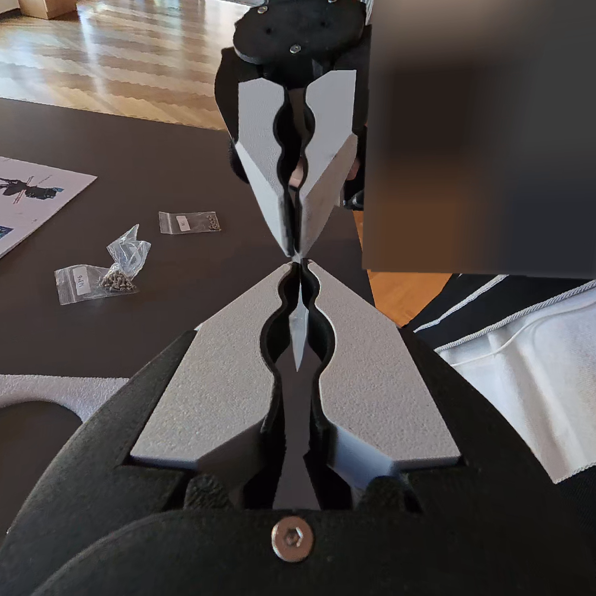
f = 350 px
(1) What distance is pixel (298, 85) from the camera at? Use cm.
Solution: 19.8 centimeters.
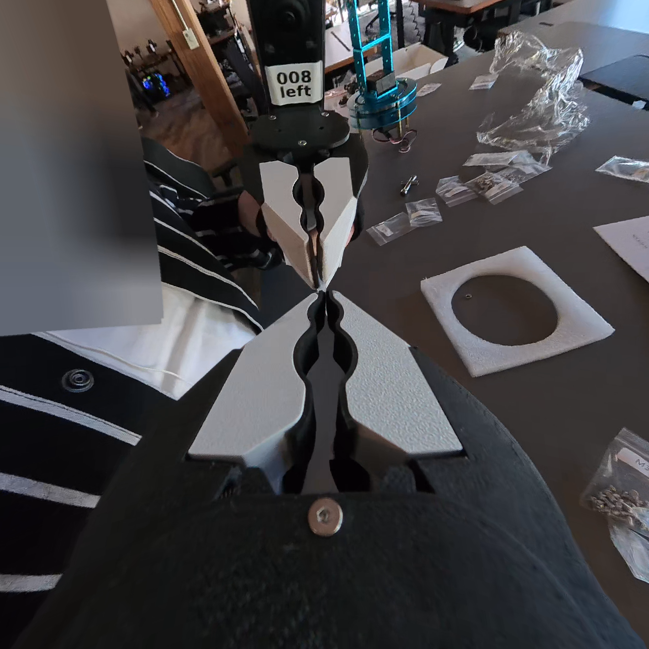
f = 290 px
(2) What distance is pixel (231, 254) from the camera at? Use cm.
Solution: 36.2 centimeters.
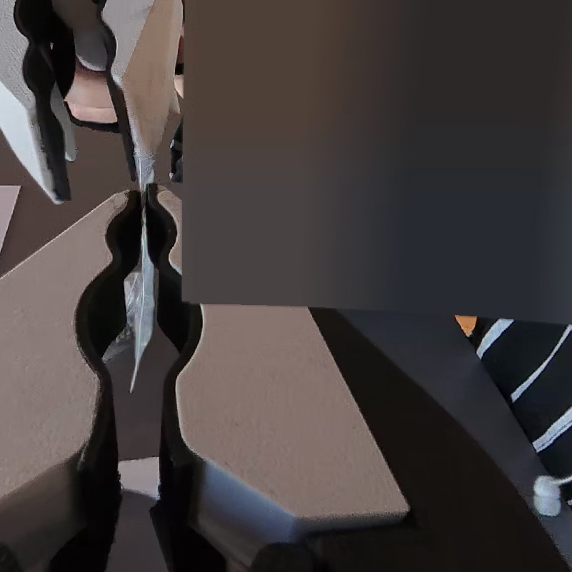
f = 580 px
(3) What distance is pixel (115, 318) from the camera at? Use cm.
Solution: 10.4 centimeters.
